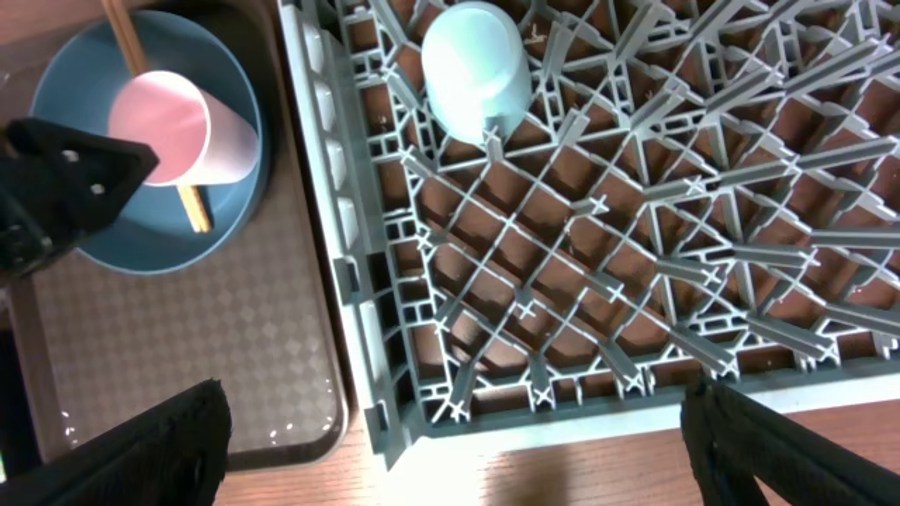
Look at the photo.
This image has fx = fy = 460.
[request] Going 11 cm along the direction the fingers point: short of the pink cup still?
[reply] Yes
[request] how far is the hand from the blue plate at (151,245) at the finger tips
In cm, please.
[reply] 38.9 cm
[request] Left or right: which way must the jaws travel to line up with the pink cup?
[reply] Left
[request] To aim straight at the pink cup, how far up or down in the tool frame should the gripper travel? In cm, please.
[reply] Up 2.6 cm
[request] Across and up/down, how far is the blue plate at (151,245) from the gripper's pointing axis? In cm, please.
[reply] Left 25.4 cm, down 8.6 cm
